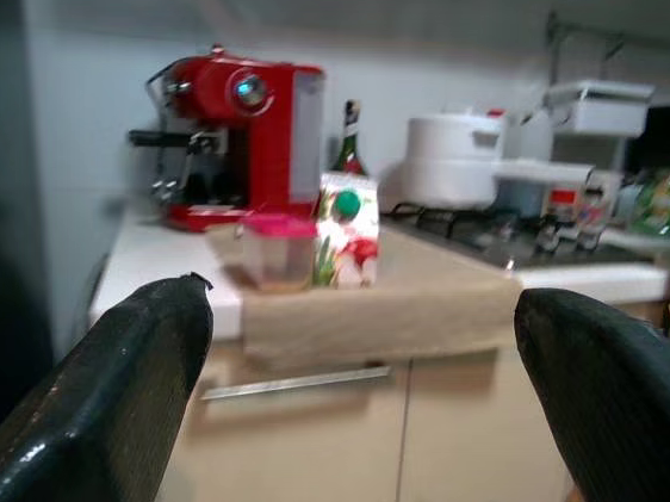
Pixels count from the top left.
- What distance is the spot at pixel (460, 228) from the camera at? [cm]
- About 85.0 cm
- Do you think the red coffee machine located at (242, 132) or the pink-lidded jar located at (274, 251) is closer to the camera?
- The pink-lidded jar
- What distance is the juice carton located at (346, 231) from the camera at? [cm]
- About 51.5 cm
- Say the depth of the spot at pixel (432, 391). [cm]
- About 59.2 cm
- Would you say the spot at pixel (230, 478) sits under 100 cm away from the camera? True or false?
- True
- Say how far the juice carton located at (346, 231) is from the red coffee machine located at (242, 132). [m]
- About 0.373 m
